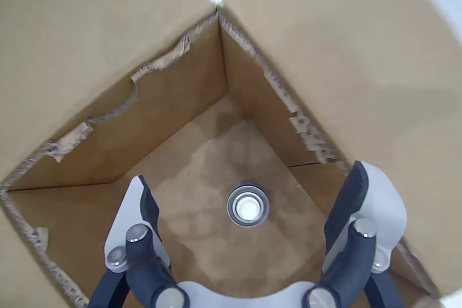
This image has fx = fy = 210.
(1) How wide should I open the fingers to get around the spray can?
Solution: 0.042 meters.
(2) Measure the spray can @ (248, 209) to the open cardboard box @ (118, 37), straight line.
Solution: 0.179 meters.
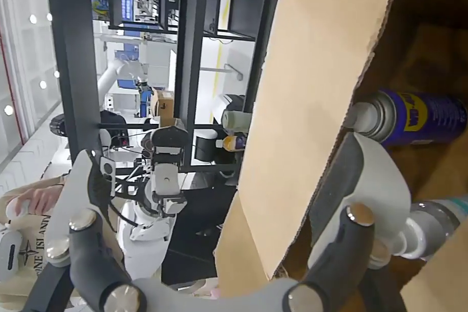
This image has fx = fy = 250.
(3) How wide should I open the fingers to get around the blue spray can?
Solution: 0.042 meters.
